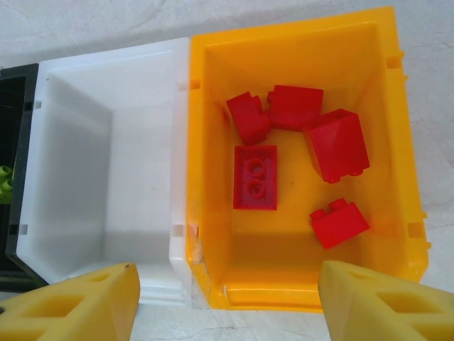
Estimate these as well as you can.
Let's figure out how wide the orange-yellow bin seen at <254, 259> is. I need it in cm. Tell me briefly.
Around 12.1 cm, I'd say.

Estimate how far from the lens the orange-yellow bin seen at <254, 259> is. I need it in cm. Tell me briefly.
22.2 cm, roughly.

If you measured the orange-yellow bin seen at <254, 259> with a tape, what would you get along its longest side in cm? Tell me briefly.
Estimated 17.9 cm.

